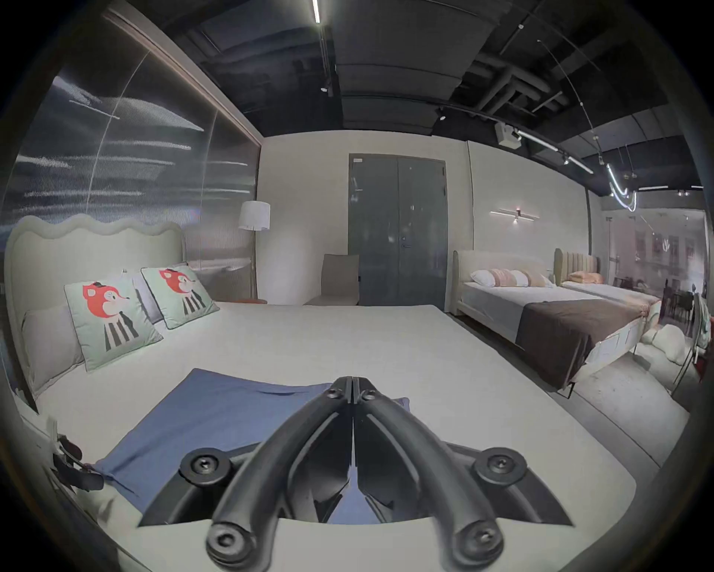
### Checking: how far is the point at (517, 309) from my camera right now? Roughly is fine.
Its depth is about 152 centimeters.

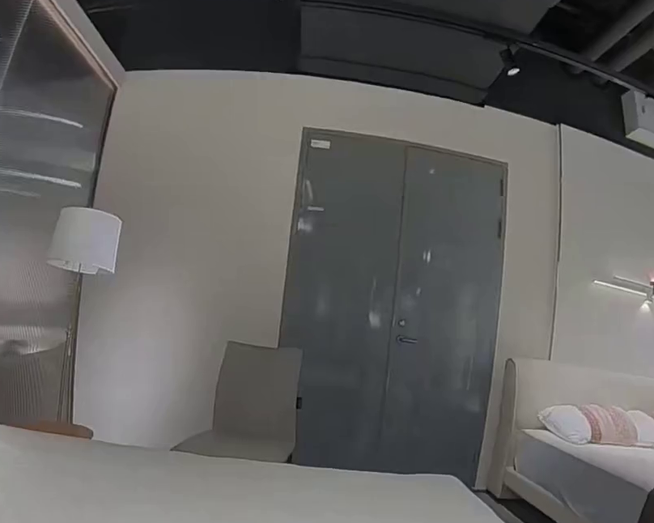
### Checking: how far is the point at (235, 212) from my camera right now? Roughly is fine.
Its depth is about 299 centimeters.

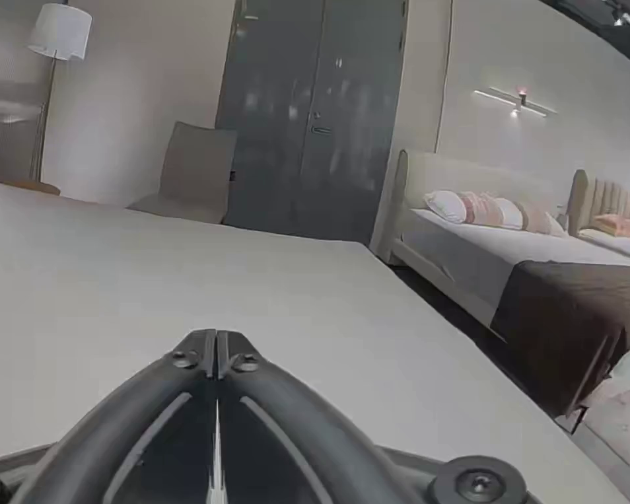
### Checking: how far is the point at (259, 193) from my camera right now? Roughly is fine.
Its depth is about 289 centimeters.

